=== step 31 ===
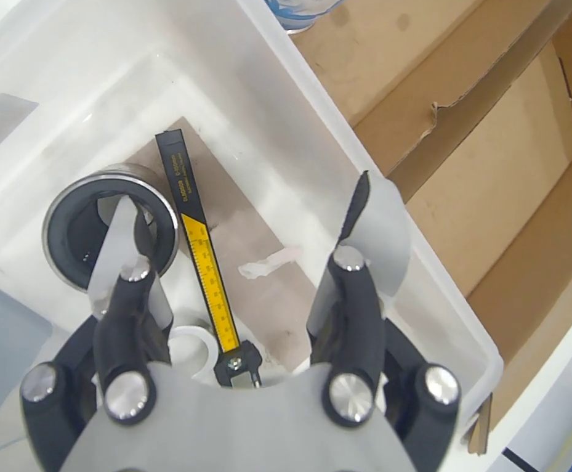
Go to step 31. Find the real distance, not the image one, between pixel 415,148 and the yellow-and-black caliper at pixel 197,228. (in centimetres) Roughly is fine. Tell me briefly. roughly 14 cm
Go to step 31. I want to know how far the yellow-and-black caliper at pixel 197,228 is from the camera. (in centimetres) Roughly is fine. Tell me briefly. 18 cm, roughly.
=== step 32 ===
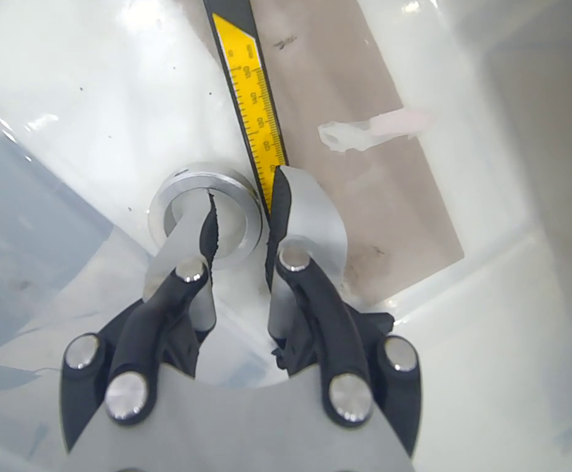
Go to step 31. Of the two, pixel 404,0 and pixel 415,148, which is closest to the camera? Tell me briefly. Pixel 415,148, by the look of it.
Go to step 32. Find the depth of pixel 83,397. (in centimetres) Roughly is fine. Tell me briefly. Looks like 6 cm.
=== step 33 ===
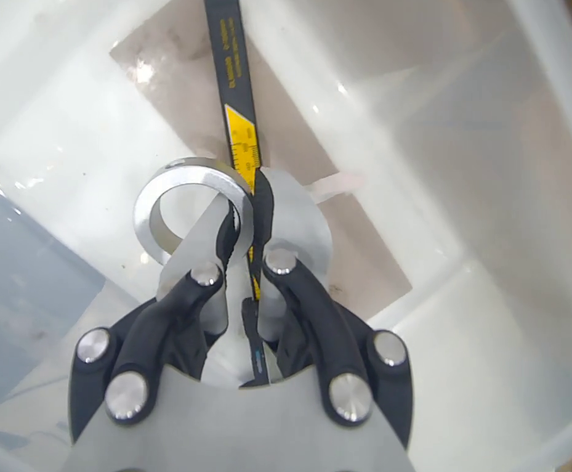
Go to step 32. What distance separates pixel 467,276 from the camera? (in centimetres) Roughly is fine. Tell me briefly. It's about 19 cm away.
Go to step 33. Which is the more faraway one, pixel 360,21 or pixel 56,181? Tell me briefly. Pixel 56,181.
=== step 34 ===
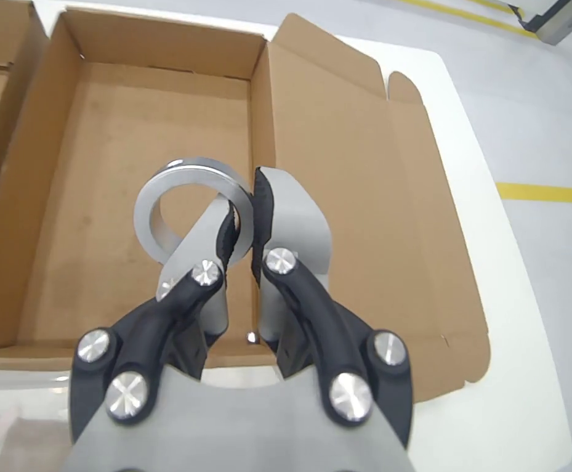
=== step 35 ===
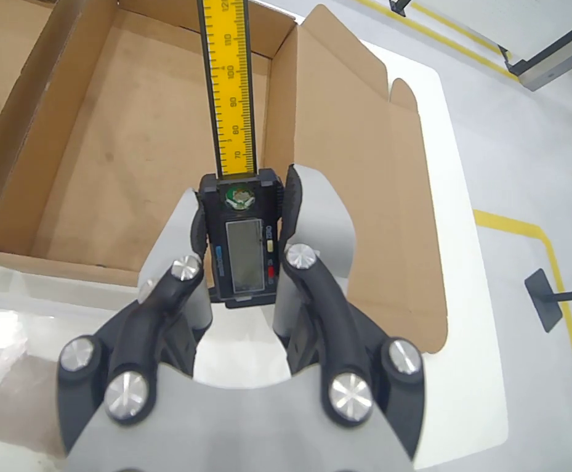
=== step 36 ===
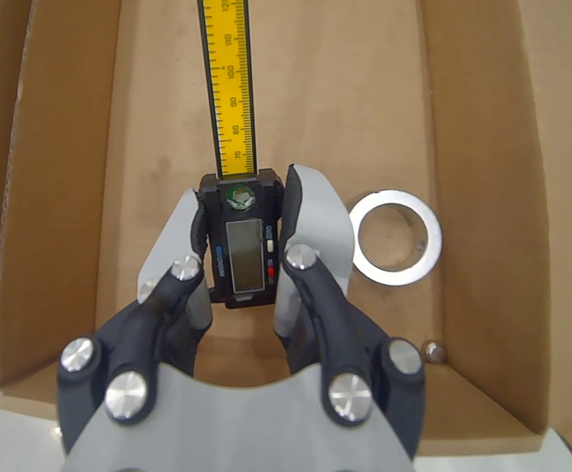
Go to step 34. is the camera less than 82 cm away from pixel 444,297 yes
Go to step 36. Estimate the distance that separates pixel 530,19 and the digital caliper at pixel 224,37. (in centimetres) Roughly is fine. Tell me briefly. The distance is about 12 cm.
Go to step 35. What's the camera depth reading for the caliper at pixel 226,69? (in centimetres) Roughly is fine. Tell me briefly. It's 10 cm away.
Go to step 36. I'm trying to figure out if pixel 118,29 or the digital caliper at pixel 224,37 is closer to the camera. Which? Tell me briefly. Should be the digital caliper at pixel 224,37.
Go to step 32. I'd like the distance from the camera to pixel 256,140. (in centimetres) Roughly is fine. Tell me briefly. It's about 12 cm away.
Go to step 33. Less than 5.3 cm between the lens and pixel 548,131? no
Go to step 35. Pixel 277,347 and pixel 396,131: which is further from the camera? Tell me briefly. I'd go with pixel 396,131.
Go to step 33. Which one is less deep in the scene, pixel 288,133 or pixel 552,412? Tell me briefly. Pixel 288,133 is closer.
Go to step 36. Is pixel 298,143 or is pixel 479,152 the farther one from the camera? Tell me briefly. Pixel 298,143 is the farther one.
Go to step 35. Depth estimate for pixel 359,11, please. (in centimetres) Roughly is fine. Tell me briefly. I'd say 186 cm.
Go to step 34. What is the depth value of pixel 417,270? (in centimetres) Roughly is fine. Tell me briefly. It's roughly 34 cm from the lens.
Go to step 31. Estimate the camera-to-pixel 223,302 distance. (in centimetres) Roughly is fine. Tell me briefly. Looks like 20 cm.
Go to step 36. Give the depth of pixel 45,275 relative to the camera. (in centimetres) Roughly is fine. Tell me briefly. Approximately 13 cm.
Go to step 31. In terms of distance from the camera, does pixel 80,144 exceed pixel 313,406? yes
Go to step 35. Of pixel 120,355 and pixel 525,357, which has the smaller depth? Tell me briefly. Pixel 120,355 is the nearer one.
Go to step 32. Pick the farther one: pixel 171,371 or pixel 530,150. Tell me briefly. Pixel 530,150 is further.
